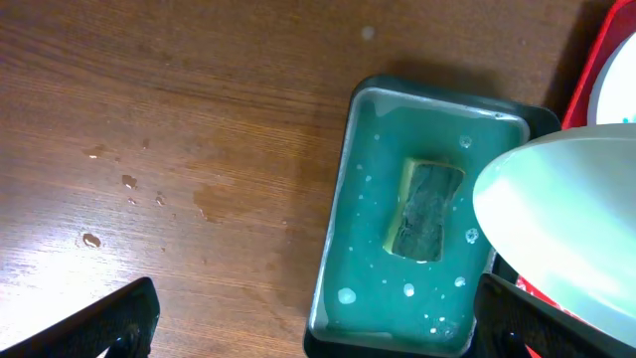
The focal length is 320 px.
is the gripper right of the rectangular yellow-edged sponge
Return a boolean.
False
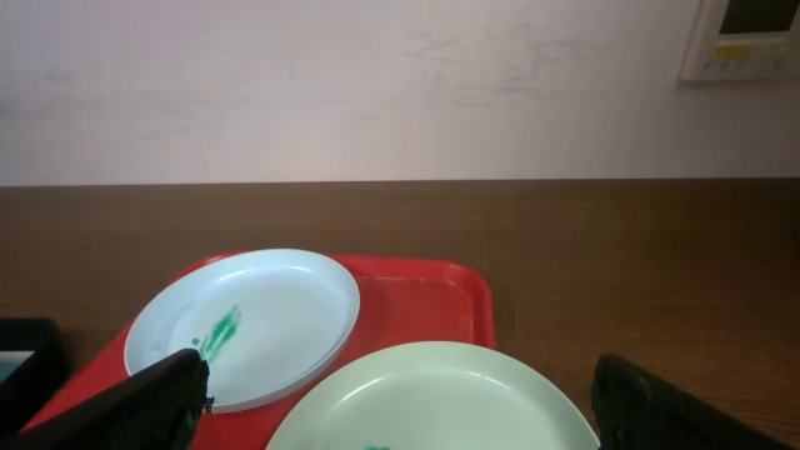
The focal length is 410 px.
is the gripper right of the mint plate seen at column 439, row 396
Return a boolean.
False
